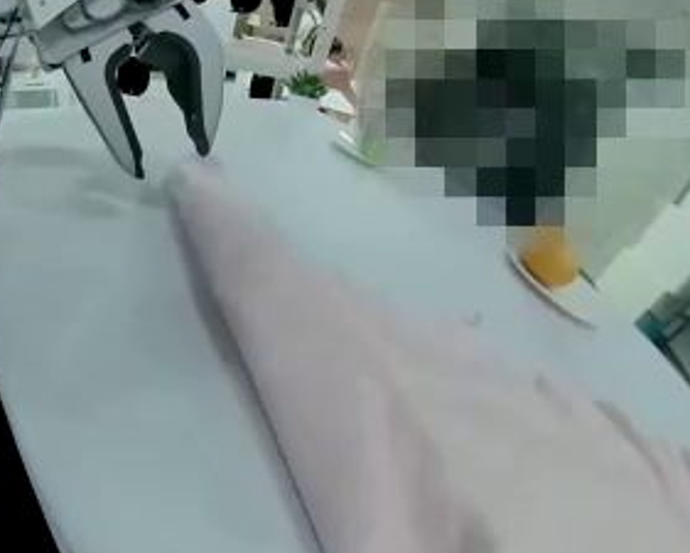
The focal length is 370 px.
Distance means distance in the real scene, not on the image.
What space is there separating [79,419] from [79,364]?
34mm

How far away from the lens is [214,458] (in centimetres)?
14.6

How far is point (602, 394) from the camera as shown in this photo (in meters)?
0.324

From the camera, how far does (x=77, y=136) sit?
0.382 meters

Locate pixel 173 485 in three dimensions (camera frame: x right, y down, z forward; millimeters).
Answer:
(-72, 86, 128)

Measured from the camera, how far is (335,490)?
154 mm

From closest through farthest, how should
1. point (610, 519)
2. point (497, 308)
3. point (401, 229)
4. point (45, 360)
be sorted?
point (45, 360)
point (610, 519)
point (497, 308)
point (401, 229)

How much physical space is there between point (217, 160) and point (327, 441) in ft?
1.136

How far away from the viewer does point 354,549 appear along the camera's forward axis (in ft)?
0.438

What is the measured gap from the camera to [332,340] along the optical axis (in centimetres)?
23.2

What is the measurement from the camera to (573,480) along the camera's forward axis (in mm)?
217

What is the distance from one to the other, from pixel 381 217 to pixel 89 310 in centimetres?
31.4

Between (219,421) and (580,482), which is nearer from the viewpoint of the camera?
(219,421)

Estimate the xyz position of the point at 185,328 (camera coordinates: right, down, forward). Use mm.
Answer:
(-92, 27, 203)

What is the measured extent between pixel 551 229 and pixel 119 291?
463 millimetres

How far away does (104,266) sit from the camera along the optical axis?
8.73 inches

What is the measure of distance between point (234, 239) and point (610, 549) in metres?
0.347

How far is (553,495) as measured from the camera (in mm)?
199

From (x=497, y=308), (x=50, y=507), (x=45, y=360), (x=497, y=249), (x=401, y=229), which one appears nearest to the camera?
(x=50, y=507)

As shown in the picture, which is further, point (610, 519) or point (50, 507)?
point (610, 519)

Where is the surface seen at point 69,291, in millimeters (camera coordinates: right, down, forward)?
(-167, -1, 195)

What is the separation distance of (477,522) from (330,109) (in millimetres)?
2484

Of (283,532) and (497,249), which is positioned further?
(497,249)
